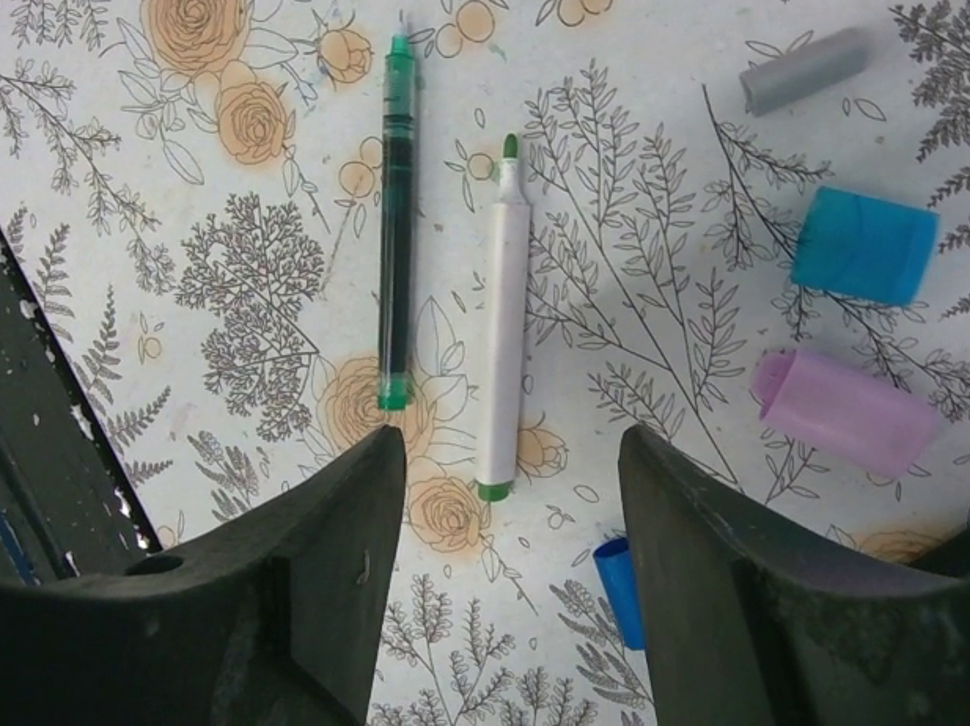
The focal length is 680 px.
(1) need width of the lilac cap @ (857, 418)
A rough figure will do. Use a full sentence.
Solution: The lilac cap @ (857, 418) has a width of 23 mm.
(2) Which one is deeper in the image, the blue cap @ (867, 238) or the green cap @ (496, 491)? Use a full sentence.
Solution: Depth comparison of the green cap @ (496, 491) and the blue cap @ (867, 238): the farther is the green cap.
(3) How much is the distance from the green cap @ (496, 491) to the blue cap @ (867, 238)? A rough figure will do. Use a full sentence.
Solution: From the green cap @ (496, 491) to the blue cap @ (867, 238) it is 128 mm.
